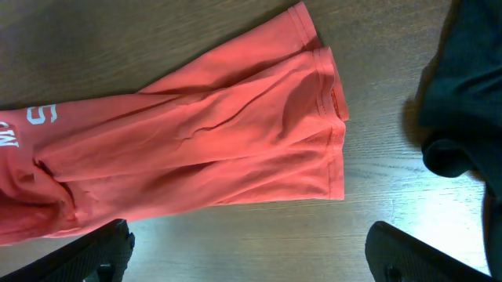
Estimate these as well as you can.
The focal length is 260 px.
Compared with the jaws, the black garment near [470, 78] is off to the right.
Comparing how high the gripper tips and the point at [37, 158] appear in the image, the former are lower.
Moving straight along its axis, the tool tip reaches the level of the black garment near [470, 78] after 14.1 centimeters.
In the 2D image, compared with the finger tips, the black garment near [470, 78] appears higher.
